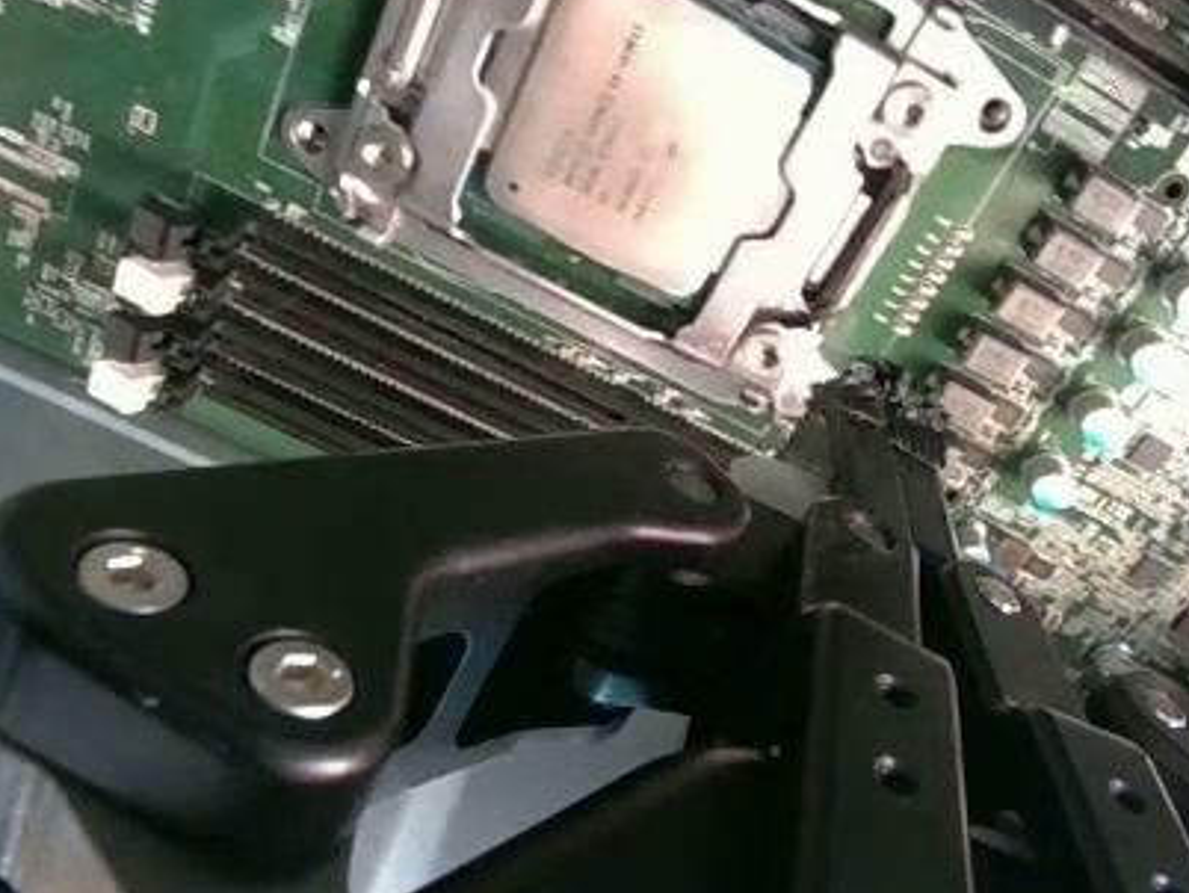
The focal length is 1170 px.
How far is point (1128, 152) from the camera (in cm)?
18.5
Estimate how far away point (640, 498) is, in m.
0.105
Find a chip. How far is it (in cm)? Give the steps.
Pixel: (649, 128)
Edges: (526, 69), (783, 203)
Size in the image = sqrt((783 - 526)**2 + (203 - 69)**2) = 290 px
Actual size ~ 4.4 cm
Depth = focal length * actual size / size in the image = 1170 * 4.4 / 290 = 17.8 cm
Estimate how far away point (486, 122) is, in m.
0.180
